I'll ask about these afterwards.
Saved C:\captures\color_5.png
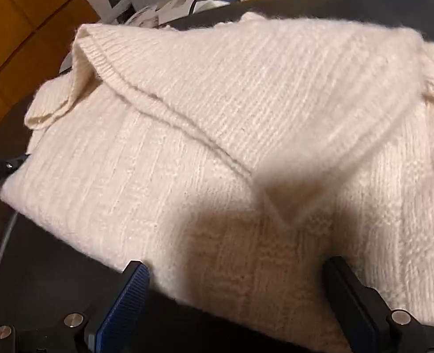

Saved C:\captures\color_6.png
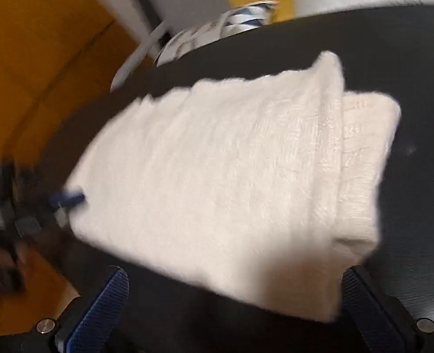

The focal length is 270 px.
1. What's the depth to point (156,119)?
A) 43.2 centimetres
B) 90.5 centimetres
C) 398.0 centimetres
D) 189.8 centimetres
A) 43.2 centimetres
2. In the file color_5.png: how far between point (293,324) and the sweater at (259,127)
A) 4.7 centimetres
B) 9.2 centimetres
B) 9.2 centimetres
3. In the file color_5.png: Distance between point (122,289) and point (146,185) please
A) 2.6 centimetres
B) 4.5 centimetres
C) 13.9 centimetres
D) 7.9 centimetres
D) 7.9 centimetres
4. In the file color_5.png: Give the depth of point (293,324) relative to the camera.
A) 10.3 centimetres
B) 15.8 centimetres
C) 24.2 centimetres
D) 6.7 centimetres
A) 10.3 centimetres
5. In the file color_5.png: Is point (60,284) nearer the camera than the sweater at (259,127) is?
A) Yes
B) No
B) No
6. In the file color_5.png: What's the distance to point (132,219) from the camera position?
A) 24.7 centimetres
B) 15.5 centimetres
B) 15.5 centimetres
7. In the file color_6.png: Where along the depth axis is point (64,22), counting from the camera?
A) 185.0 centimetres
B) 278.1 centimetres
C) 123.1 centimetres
C) 123.1 centimetres
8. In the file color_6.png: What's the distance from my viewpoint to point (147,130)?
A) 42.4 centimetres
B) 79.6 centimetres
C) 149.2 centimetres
A) 42.4 centimetres
